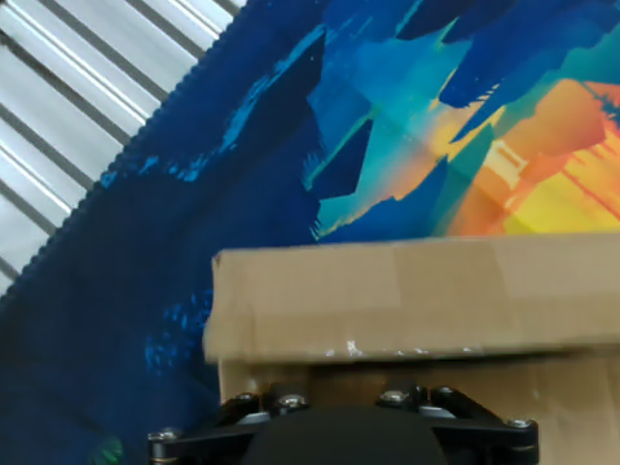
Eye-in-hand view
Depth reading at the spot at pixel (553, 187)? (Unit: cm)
I'd estimate 40.2cm.

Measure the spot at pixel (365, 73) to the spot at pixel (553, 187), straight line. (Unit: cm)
Somewhere around 15.5cm.

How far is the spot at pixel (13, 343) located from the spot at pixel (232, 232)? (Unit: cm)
It comes to 16.3cm.

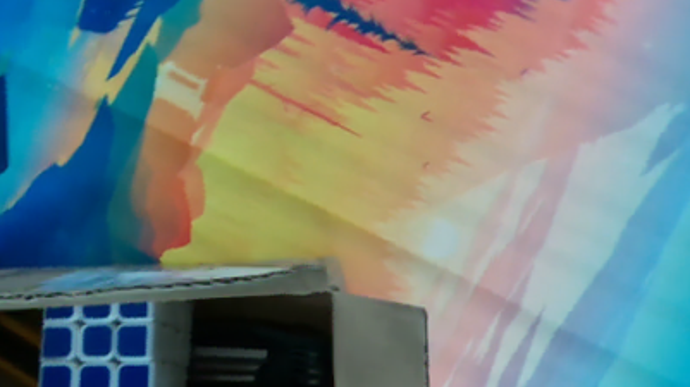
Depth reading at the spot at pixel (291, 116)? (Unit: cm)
I'd estimate 44.5cm.

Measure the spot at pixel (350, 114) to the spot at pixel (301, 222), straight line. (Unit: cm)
Somewhere around 6.8cm.

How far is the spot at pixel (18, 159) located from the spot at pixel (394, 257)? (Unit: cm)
It comes to 22.2cm.

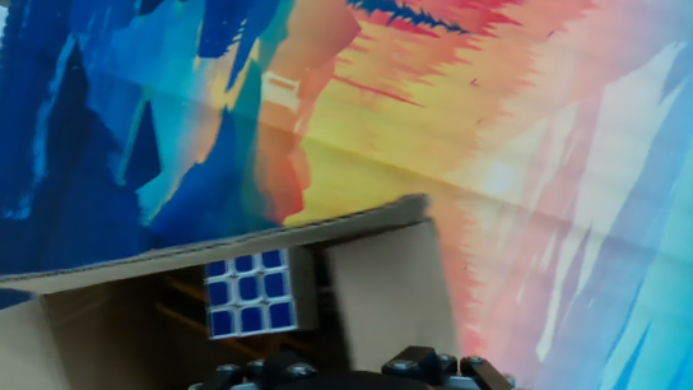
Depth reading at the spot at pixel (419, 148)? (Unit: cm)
I'd estimate 41.5cm.

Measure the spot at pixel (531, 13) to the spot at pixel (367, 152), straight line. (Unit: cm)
Somewhere around 14.9cm.

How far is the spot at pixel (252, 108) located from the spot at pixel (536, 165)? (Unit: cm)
It comes to 20.9cm.

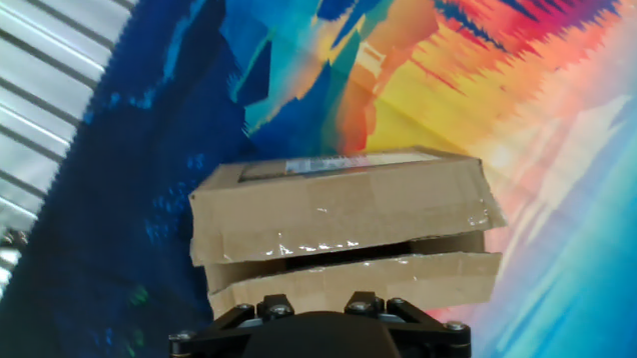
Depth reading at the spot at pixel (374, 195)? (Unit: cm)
I'd estimate 30.8cm.

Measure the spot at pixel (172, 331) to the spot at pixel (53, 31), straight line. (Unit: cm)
Somewhere around 31.3cm.

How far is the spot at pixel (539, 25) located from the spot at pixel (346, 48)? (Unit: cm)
It comes to 19.7cm.

